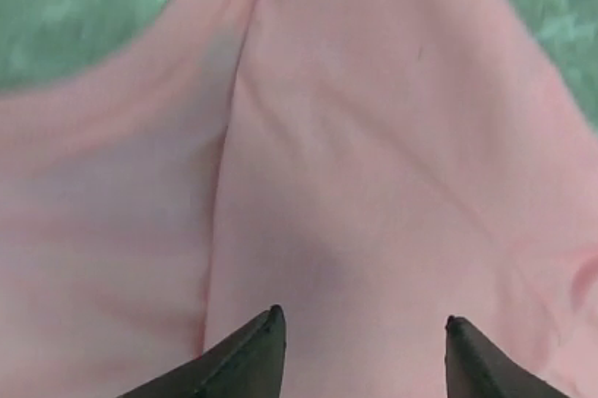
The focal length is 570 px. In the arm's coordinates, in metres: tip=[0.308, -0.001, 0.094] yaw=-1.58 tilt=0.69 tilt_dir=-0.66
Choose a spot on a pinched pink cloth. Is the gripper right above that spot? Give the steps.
Pinched pink cloth: pixel (338, 136)
Spot straight below the gripper: (277, 240)
Gap right in the image ≈ 0.025 m
Gap up in the image ≈ 0.037 m
Image right, in the arm's axes = (cos(yaw), sin(yaw)) = (cos(-1.58), sin(-1.58)) = (-0.009, -1.000)
Image up, in the arm's axes = (-sin(yaw), cos(yaw)) = (1.000, -0.009)
Move = gap right × image right + gap up × image up = 0.025 × (-0.009, -1.000) + 0.037 × (1.000, -0.009) = (0.037, -0.025) m
Target = tip + move = (0.308, -0.001) + (0.037, -0.025) = (0.345, -0.026) m
Distance to move = √(0.037² + (-0.025)²) = 0.045 m
Lined up (within 0.02 m)? 0.045 ≥ 0.02, so no
